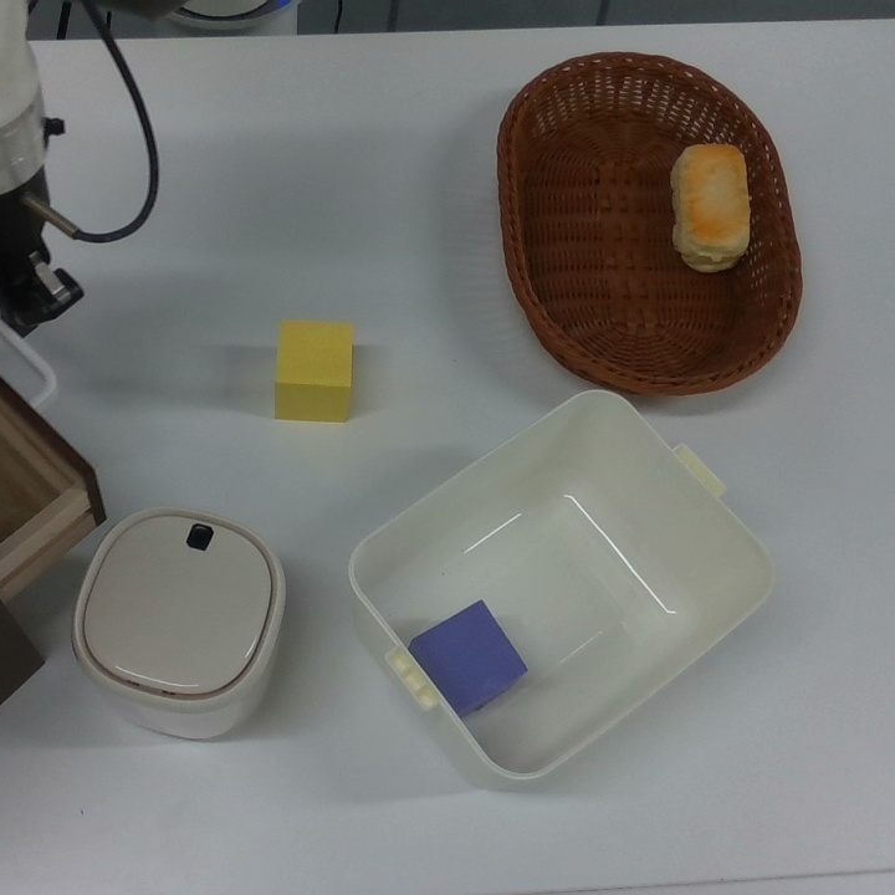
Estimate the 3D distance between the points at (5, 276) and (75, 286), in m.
0.047
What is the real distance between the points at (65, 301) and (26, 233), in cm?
5.4
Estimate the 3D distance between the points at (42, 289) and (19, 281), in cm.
1.8
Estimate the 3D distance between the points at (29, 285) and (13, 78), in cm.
20.4
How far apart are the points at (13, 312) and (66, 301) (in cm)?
6.9
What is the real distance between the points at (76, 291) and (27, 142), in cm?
12.2
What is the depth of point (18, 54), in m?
0.559
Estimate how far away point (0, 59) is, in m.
0.543
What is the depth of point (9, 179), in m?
0.610
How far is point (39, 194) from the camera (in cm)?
65.3
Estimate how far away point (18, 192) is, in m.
0.645
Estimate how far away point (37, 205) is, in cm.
65.7
